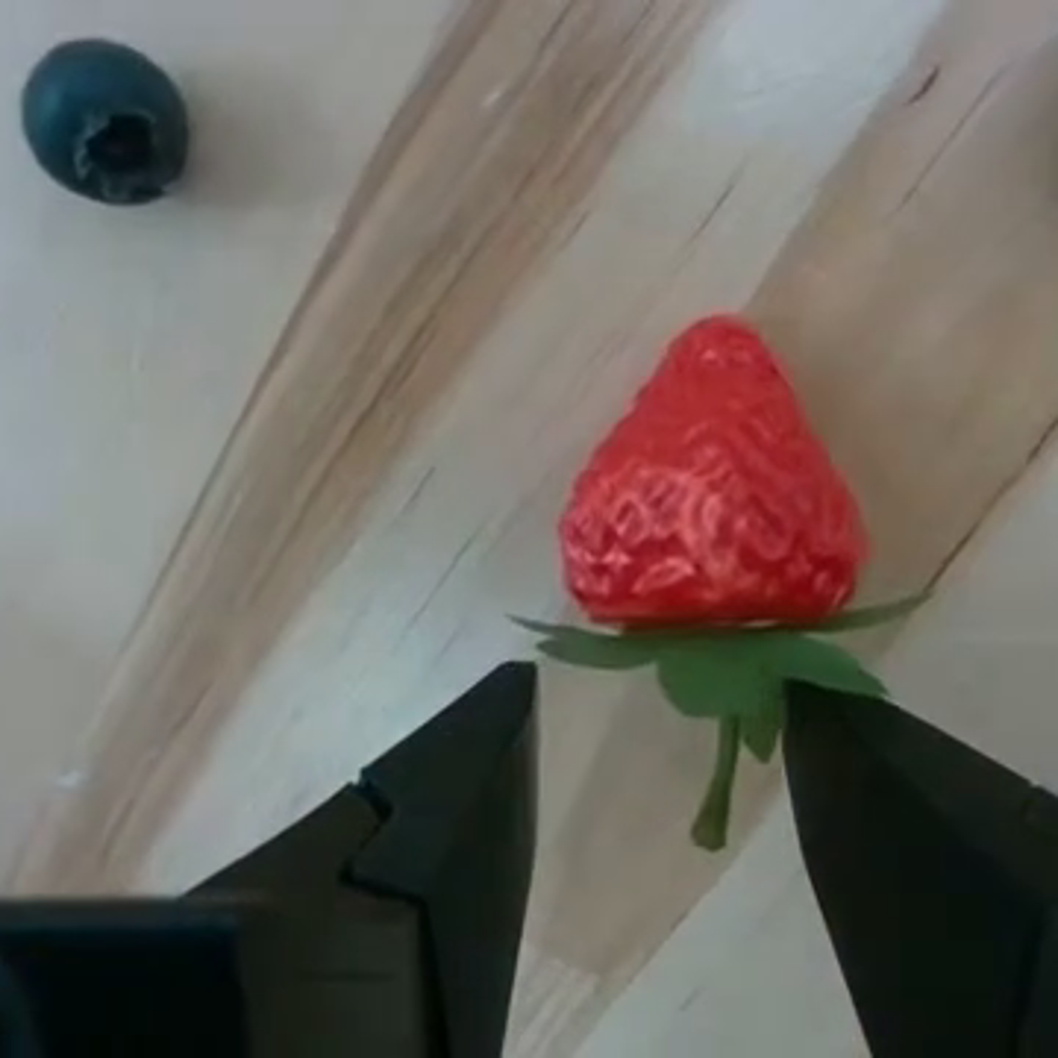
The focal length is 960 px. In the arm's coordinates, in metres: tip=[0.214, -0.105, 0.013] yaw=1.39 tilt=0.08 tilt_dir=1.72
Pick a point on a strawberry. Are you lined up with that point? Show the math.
Strawberry: pixel (712, 486)
Going straight down, the gripper lands at: (667, 704)
Error right in the image ≈ 0.003 m
Error up in the image ≈ 0.026 m
Image right, in the arm's axes = (cos(yaw), sin(yaw)) = (cos(1.39), sin(1.39)) = (0.180, 0.984)
Image up, in the arm's axes = (-sin(yaw), cos(yaw)) = (-0.984, 0.180)
Move = error right × image right + error up × image up = 0.003 × (0.180, 0.984) + 0.026 × (-0.984, 0.180) = (-0.025, 0.008) m
Goal = tip + move = (0.214, -0.105) + (-0.025, 0.008) = (0.189, -0.097) m
Length of the move = √((-0.025)² + 0.008²) = 0.026 m
Lined up (within 0.02 m)? 0.026 ≥ 0.02, so no
